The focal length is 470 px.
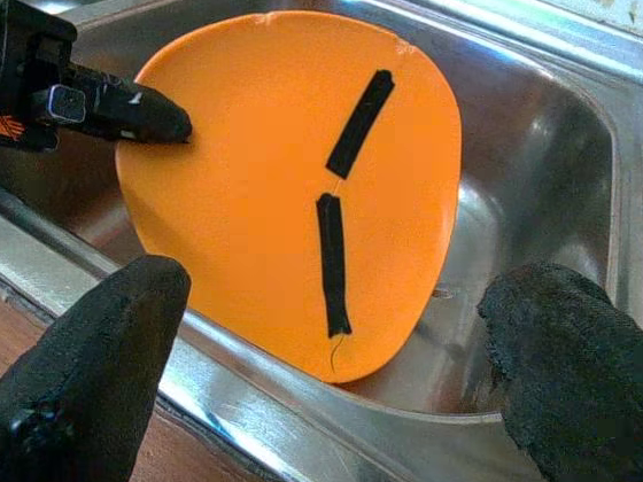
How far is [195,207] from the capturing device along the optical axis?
0.813 feet

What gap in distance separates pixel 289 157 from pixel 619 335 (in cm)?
23.8

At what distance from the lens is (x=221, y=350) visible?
15.1 centimetres

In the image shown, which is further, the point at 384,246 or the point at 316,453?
the point at 384,246

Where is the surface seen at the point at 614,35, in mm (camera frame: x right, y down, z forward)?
(263, -185, 421)

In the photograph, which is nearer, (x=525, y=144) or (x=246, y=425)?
(x=246, y=425)

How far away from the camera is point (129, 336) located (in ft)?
0.237

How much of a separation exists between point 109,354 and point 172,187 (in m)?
0.190

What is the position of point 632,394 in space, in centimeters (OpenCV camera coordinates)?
(4.2, 2.1, 6.4)

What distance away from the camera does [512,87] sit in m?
0.404

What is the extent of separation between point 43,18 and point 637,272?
29.5cm

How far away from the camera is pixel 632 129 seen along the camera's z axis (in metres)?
0.344

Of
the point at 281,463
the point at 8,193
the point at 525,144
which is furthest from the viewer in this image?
the point at 525,144

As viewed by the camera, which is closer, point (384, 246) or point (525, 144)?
point (384, 246)

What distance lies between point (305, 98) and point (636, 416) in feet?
0.863

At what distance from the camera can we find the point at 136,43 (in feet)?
1.115

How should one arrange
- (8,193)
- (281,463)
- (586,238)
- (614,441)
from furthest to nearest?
(586,238), (8,193), (281,463), (614,441)

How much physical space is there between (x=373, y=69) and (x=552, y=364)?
0.262 meters

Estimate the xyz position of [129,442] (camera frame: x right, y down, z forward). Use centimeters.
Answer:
(-3.0, 3.2, 7.2)

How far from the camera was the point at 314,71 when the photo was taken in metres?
0.289

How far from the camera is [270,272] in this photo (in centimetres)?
27.0

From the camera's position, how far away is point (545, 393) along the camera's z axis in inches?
3.18

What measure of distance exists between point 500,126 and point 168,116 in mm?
305
